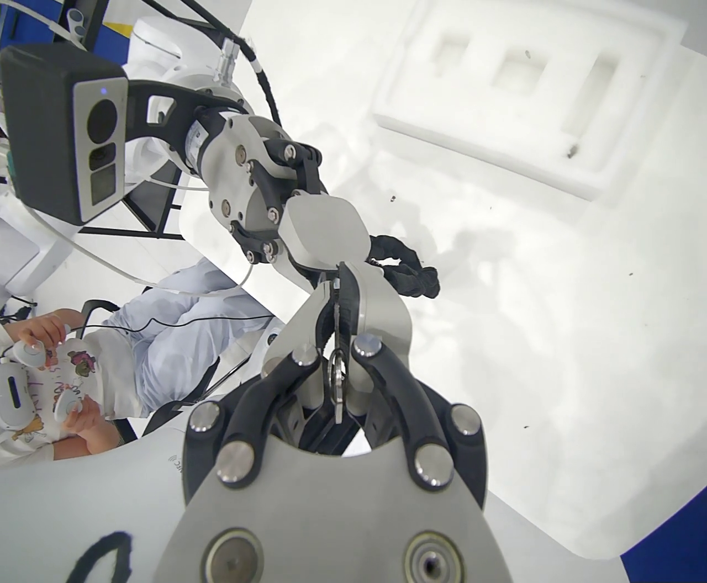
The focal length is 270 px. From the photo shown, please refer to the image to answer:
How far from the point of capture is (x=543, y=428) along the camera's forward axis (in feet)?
1.087

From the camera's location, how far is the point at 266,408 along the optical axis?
0.067 metres

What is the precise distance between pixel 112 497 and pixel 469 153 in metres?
0.587

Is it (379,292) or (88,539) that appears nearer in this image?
(379,292)

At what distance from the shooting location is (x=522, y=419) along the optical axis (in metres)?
0.342

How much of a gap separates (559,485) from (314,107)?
0.683 meters

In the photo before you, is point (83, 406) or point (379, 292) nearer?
point (379, 292)

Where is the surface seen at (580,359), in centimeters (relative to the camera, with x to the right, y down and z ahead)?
(29.4, 10.0, 31.0)

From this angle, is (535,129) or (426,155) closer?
(535,129)

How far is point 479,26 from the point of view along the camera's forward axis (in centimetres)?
30.2

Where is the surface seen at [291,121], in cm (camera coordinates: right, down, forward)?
(-9.7, -28.4, 46.9)

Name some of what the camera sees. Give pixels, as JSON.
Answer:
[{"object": "key", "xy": [336, 381]}]

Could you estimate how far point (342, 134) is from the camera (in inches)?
16.93

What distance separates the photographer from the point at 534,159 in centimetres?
28.8

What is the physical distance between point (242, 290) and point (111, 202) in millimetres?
702

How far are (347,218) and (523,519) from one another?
51.1cm

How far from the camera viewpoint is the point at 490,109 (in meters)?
0.307

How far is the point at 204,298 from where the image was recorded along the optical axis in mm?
772
